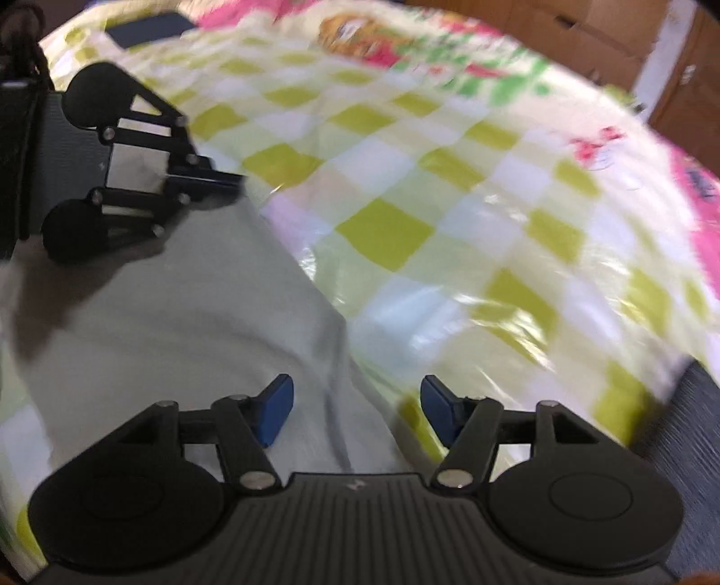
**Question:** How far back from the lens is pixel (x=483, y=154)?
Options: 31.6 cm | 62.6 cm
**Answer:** 31.6 cm

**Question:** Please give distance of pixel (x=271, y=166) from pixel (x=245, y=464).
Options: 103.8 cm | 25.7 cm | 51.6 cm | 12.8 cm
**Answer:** 25.7 cm

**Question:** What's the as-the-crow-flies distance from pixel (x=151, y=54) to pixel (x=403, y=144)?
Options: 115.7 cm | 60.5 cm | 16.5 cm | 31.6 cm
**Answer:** 60.5 cm

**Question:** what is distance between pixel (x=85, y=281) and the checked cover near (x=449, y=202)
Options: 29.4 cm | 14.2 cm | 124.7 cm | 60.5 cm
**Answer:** 29.4 cm

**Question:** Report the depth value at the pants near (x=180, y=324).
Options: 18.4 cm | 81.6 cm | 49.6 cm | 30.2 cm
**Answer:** 18.4 cm

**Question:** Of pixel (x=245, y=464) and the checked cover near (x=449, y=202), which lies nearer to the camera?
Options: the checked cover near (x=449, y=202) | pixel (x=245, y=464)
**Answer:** pixel (x=245, y=464)

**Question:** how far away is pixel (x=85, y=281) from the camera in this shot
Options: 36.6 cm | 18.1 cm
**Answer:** 18.1 cm

